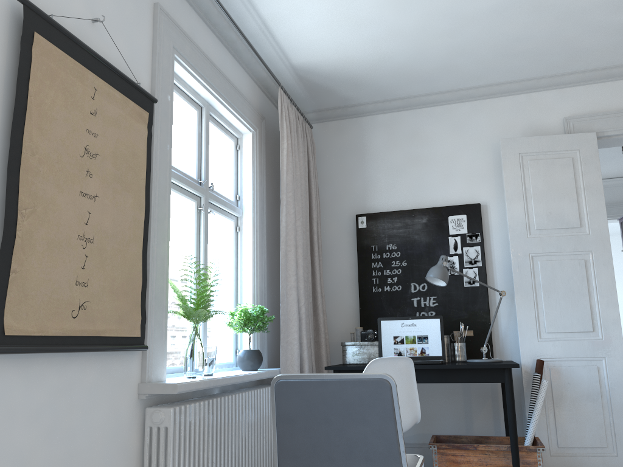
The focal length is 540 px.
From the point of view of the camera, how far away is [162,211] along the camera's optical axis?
8.21 ft

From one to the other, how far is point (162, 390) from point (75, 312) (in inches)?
21.1

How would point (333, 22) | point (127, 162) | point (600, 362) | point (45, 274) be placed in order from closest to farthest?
point (45, 274) < point (127, 162) < point (333, 22) < point (600, 362)

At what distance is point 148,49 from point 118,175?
0.73m

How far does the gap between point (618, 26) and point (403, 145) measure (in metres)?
1.62

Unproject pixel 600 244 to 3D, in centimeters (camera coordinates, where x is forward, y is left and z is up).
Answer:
(372, -199, -1)

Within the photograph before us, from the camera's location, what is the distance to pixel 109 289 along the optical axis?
81.3 inches

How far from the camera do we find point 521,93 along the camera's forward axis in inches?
162

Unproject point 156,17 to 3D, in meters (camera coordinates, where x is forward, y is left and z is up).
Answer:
(2.59, 0.75, 1.08)

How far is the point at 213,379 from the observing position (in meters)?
2.52

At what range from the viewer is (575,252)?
3735 mm

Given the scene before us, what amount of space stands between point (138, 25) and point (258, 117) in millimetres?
1420

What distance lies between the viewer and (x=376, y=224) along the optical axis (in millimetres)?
4225

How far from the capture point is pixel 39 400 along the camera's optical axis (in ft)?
5.70

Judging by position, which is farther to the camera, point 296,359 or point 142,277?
point 296,359

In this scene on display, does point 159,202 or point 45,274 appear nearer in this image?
point 45,274

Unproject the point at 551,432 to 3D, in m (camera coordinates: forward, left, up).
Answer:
(3.55, -1.58, -1.24)

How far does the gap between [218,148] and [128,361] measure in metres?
1.69

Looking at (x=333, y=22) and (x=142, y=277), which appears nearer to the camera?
(x=142, y=277)

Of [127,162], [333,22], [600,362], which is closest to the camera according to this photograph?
[127,162]

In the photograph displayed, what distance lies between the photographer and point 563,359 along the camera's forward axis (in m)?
3.62

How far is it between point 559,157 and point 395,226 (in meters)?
1.27

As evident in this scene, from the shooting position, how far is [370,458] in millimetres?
1740
